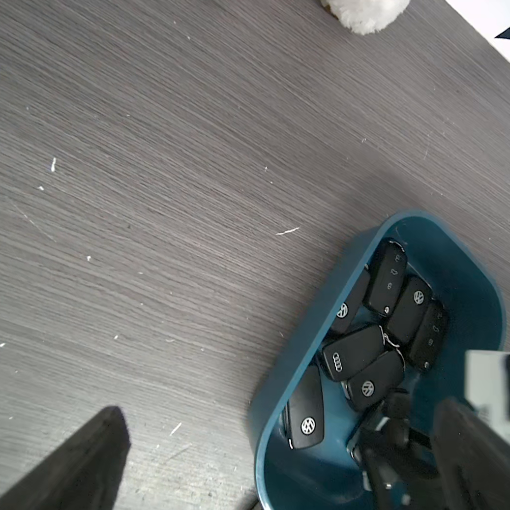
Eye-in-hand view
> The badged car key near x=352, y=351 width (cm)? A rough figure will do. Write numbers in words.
three centimetres
